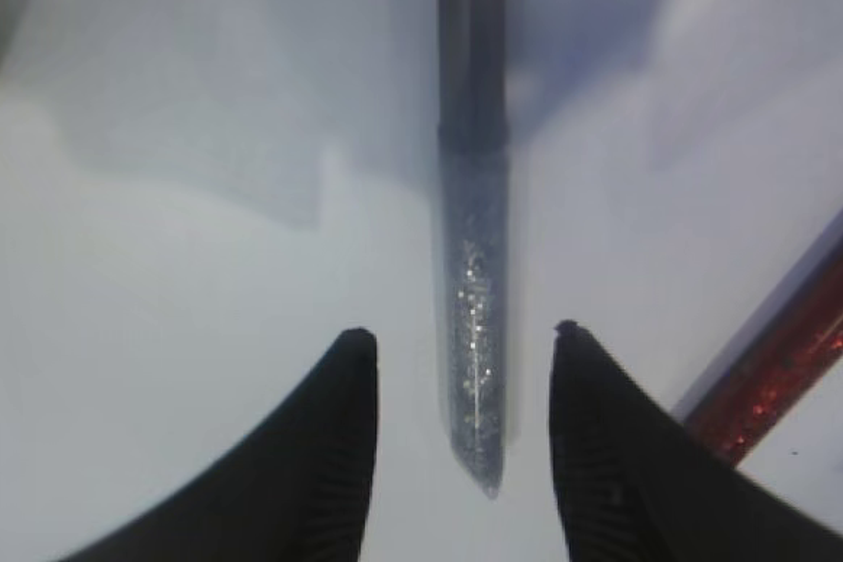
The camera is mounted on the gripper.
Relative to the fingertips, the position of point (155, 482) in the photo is lower.
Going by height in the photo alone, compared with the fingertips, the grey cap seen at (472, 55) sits higher.
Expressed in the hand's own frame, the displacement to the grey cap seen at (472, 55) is 0.1 centimeters right, 4.9 centimeters up and 3.0 centimeters forward.
